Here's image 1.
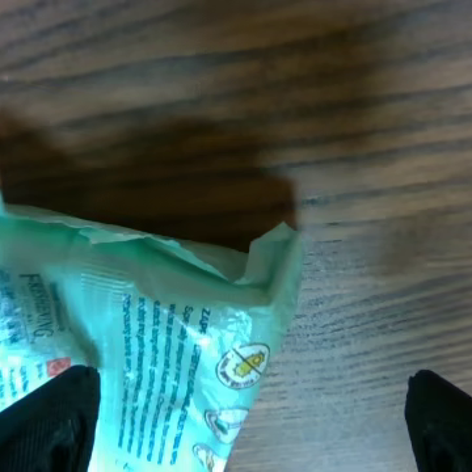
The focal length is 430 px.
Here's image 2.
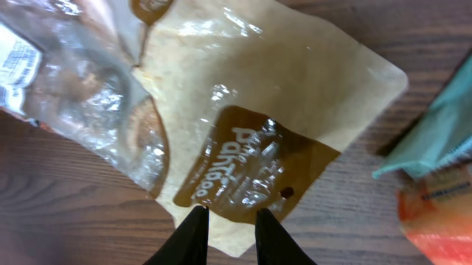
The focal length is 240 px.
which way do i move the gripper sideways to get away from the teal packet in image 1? Right.
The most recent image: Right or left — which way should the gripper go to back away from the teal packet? Left.
